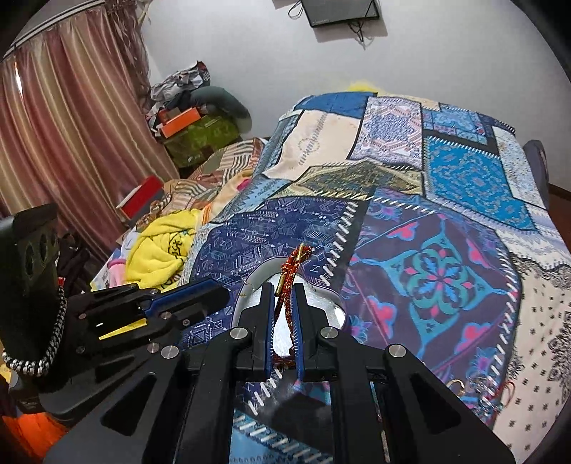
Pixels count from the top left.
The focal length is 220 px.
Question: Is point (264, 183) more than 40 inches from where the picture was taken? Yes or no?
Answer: no

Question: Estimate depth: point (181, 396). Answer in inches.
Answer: ~2.1 inches

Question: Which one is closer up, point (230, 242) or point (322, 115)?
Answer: point (230, 242)

